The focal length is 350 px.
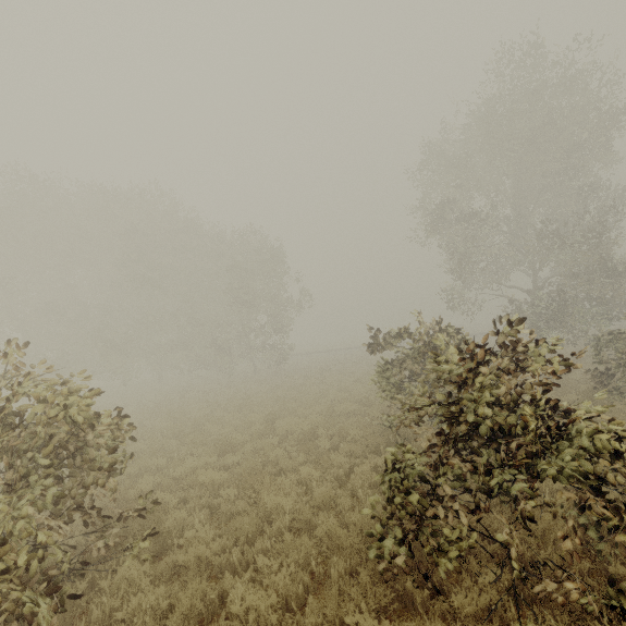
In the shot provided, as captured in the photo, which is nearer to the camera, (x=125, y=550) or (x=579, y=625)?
(x=579, y=625)

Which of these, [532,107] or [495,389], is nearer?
[495,389]

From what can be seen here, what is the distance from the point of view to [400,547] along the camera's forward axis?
4.21m

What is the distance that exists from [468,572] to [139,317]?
3061 cm

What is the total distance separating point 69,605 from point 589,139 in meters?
28.2

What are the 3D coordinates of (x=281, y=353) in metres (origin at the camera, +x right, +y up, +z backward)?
(-2.45, -3.24, -27.25)

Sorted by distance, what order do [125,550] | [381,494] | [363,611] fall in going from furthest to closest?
[381,494]
[125,550]
[363,611]

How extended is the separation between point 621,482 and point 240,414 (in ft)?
42.6

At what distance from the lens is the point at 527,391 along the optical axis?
3554mm

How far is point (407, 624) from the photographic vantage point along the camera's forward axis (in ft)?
12.6

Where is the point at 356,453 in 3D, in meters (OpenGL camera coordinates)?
(1.18, -3.80, -9.20)

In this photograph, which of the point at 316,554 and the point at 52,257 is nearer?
the point at 316,554

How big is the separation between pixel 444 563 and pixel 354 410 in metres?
9.30

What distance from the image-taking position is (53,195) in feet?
86.3

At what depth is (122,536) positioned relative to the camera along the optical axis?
577 cm

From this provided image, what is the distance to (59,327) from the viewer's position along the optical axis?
26842 millimetres

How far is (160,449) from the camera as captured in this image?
11743 millimetres

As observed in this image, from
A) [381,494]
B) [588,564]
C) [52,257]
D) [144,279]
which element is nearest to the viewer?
[588,564]

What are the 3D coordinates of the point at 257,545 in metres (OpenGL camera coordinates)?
(-0.90, -3.83, -5.59)

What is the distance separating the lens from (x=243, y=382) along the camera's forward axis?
23.3 m

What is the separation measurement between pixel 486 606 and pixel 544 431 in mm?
2335

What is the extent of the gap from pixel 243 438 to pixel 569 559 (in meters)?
9.06

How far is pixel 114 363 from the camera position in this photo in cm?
2499
